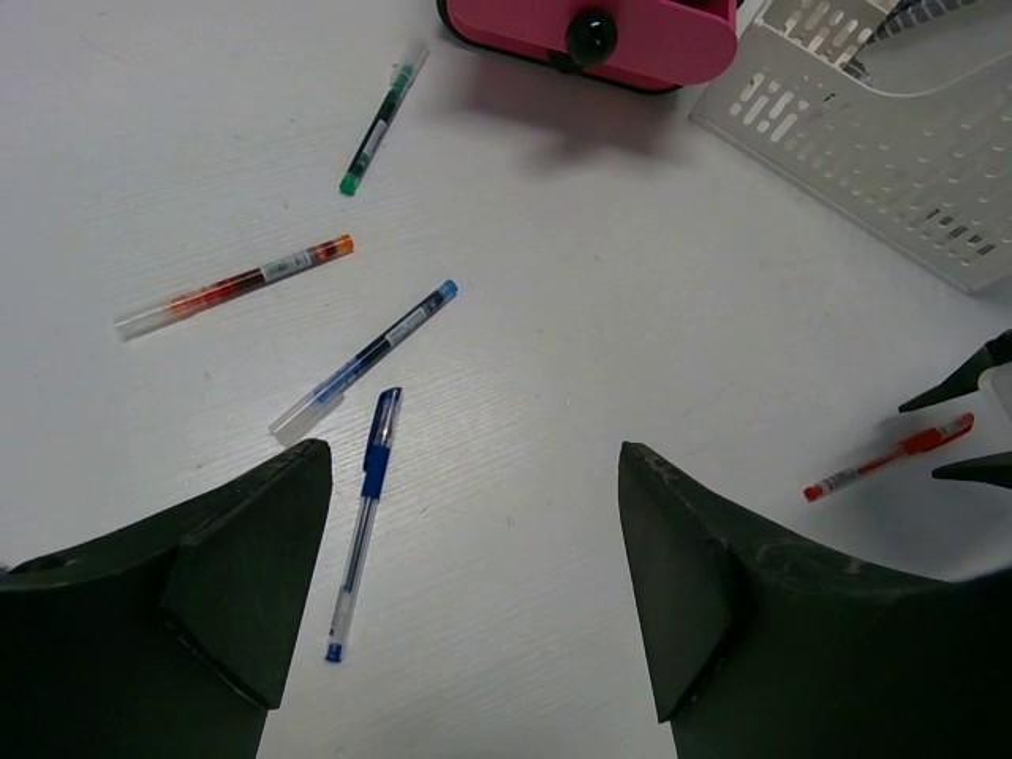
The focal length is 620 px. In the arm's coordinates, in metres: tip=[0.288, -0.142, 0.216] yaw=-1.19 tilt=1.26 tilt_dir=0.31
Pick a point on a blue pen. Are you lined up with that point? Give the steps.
Blue pen: pixel (388, 407)
Where the gripper would land if it went straight down: (406, 550)
Offset right in the picture ≈ -0.016 m
Offset up in the picture ≈ 0.079 m
Picture right, in the arm's axes = (cos(yaw), sin(yaw)) = (cos(-1.19), sin(-1.19)) = (0.372, -0.928)
Picture up, in the arm's axes = (-sin(yaw), cos(yaw)) = (0.928, 0.372)
Move = offset right × picture right + offset up × picture up = -0.016 × (0.372, -0.928) + 0.079 × (0.928, 0.372) = (0.067, 0.044) m
Target = tip + move = (0.288, -0.142) + (0.067, 0.044) = (0.355, -0.098) m
Distance to move = √(0.067² + 0.044²) = 0.080 m
Lined up (within 0.02 m)? 0.080 ≥ 0.02, so no
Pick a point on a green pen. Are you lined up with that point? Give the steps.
Green pen: pixel (413, 59)
Where the gripper would land if it went straight down: (406, 550)
Offset right in the picture ≈ -0.016 m
Offset up in the picture ≈ 0.344 m
Picture right, in the arm's axes = (cos(yaw), sin(yaw)) = (cos(-1.19), sin(-1.19)) = (0.372, -0.928)
Picture up, in the arm's axes = (-sin(yaw), cos(yaw)) = (0.928, 0.372)
Move = offset right × picture right + offset up × picture up = -0.016 × (0.372, -0.928) + 0.344 × (0.928, 0.372) = (0.313, 0.143) m
Target = tip + move = (0.288, -0.142) + (0.313, 0.143) = (0.601, 0.001) m
Distance to move = √(0.313² + 0.143²) = 0.344 m
Lined up (within 0.02 m)? 0.344 ≥ 0.02, so no
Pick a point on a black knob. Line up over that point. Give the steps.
Black knob: pixel (592, 35)
Where the gripper would land if it went straight down: (406, 550)
Offset right in the picture ≈ 0.082 m
Offset up in the picture ≈ 0.276 m
Picture right, in the arm's axes = (cos(yaw), sin(yaw)) = (cos(-1.19), sin(-1.19)) = (0.372, -0.928)
Picture up, in the arm's axes = (-sin(yaw), cos(yaw)) = (0.928, 0.372)
Move = offset right × picture right + offset up × picture up = 0.082 × (0.372, -0.928) + 0.276 × (0.928, 0.372) = (0.287, 0.027) m
Target = tip + move = (0.288, -0.142) + (0.287, 0.027) = (0.575, -0.115) m
Distance to move = √(0.287² + 0.027²) = 0.288 m
Lined up before moving (within 0.02 m)? 0.288 ≥ 0.02, so no
